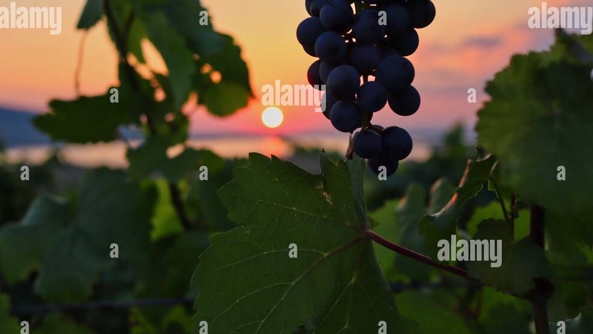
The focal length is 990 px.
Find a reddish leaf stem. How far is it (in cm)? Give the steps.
Location: (418, 256)
Endpoints: (364, 232), (480, 282)
Span in pixels = √((480 − 364)² + (282 − 232)²) = 126 px
Actual span ≈ 5.6 cm
Depth = focal length × actual span / span in pixels = 990 × 5.6 / 126 = 44.0 cm
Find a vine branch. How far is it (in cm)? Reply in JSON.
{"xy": [541, 297], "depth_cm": 41.6}
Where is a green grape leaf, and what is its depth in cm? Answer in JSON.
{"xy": [303, 282], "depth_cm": 46.4}
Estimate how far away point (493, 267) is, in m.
0.412
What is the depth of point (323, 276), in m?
0.466
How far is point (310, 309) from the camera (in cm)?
46.2
